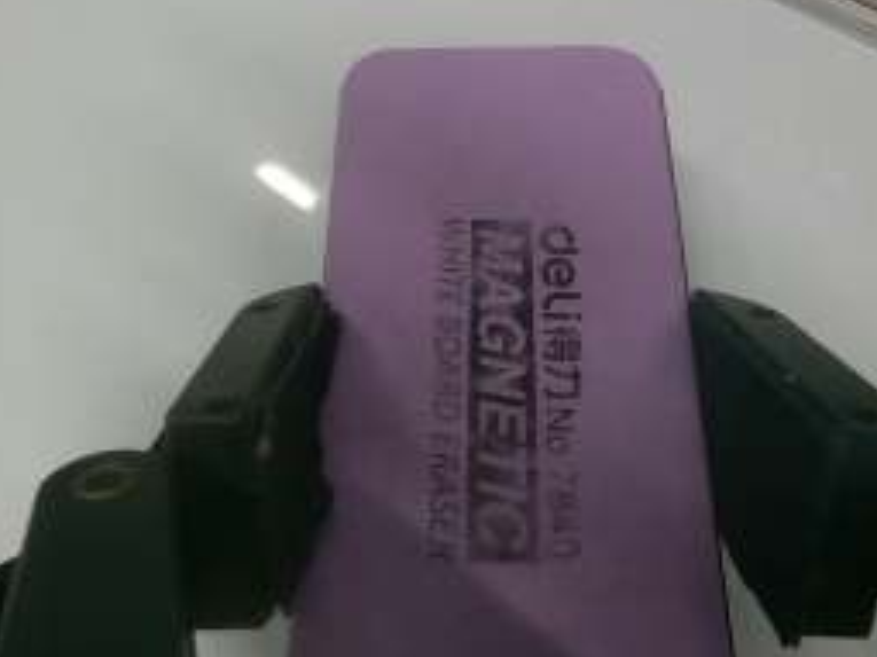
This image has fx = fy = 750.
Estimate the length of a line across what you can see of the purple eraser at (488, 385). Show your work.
Real size ≈ 4.1 cm
Endpoints: (331, 385), (696, 385)
Size in pixels = 696 - 331 = 365 px
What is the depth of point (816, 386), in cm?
6.9
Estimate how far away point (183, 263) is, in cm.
13.6
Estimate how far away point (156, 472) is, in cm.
6.4
